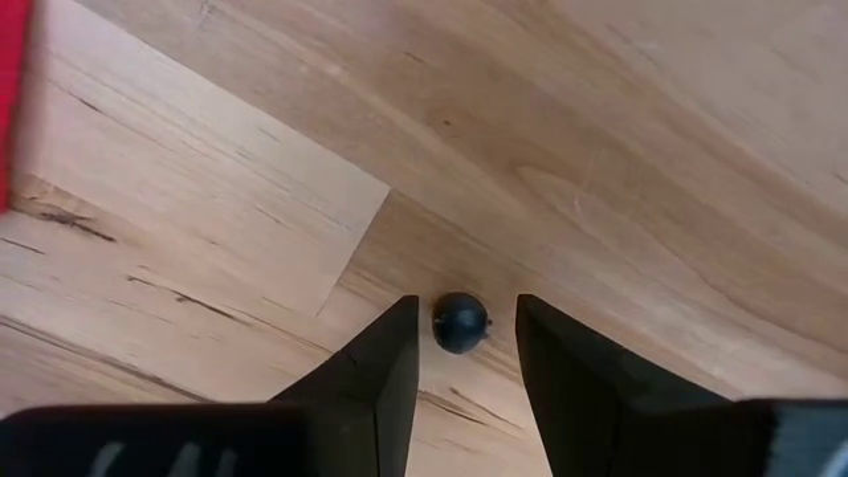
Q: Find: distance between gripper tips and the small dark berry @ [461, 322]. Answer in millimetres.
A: 5
